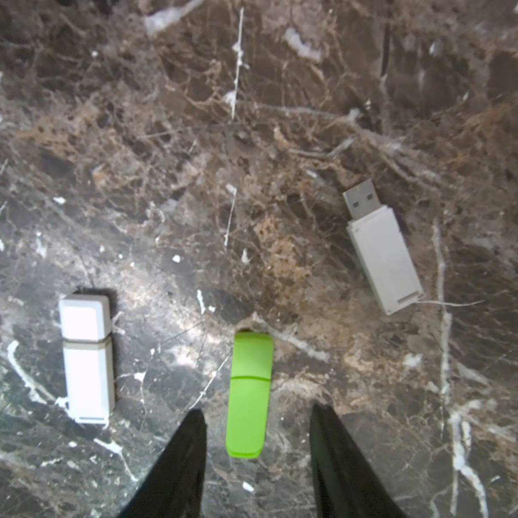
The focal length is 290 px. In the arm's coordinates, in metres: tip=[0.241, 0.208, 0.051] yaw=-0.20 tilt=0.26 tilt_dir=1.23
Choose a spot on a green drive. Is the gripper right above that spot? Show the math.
Green drive: at (249, 394)
Where the gripper would land: (258, 363)
Gap right in the image ≈ -0.003 m
Gap up in the image ≈ -0.015 m
Image right, in the arm's axes = (cos(yaw), sin(yaw)) = (cos(-0.20), sin(-0.20)) = (0.980, -0.199)
Image up, in the arm's axes = (-sin(yaw), cos(yaw)) = (0.199, 0.980)
Move = gap right · image right + gap up · image up = -0.003 · (0.980, -0.199) + (-0.015) · (0.199, 0.980) = (-0.006, -0.014) m
Target = tip + move = (0.241, 0.208) + (-0.006, -0.014) = (0.235, 0.194) m
Length of the move = √((-0.006)² + (-0.014)²) = 0.015 m
Lined up (within 0.02 m)? 0.015 < 0.02, so yes
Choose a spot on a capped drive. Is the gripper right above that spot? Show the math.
Capped drive: at (87, 360)
Where the gripper would land: (258, 363)
Gap right in the image ≈ -0.074 m
Gap up in the image ≈ 0.001 m
Image right, in the arm's axes = (cos(yaw), sin(yaw)) = (cos(-0.20), sin(-0.20)) = (0.980, -0.199)
Image up, in the arm's axes = (-sin(yaw), cos(yaw)) = (0.199, 0.980)
Move = gap right · image right + gap up · image up = -0.074 · (0.980, -0.199) + 0.001 · (0.199, 0.980) = (-0.072, 0.016) m
Target = tip + move = (0.241, 0.208) + (-0.072, 0.016) = (0.169, 0.224) m
Length of the move = √((-0.072)² + 0.016²) = 0.074 m
Lined up (within 0.02 m)? 0.074 ≥ 0.02, so no
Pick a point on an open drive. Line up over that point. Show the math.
Open drive: at (383, 255)
Where the gripper would land: (258, 363)
Gap right in the image ≈ 0.051 m
Gap up in the image ≈ 0.045 m
Image right, in the arm's axes = (cos(yaw), sin(yaw)) = (cos(-0.20), sin(-0.20)) = (0.980, -0.199)
Image up, in the arm's axes = (-sin(yaw), cos(yaw)) = (0.199, 0.980)
Move = gap right · image right + gap up · image up = 0.051 · (0.980, -0.199) + 0.045 · (0.199, 0.980) = (0.059, 0.034) m
Target = tip + move = (0.241, 0.208) + (0.059, 0.034) = (0.300, 0.242) m
Length of the move = √(0.059² + 0.034²) = 0.068 m
Lined up before moving (within 0.02 m)? 0.068 ≥ 0.02, so no
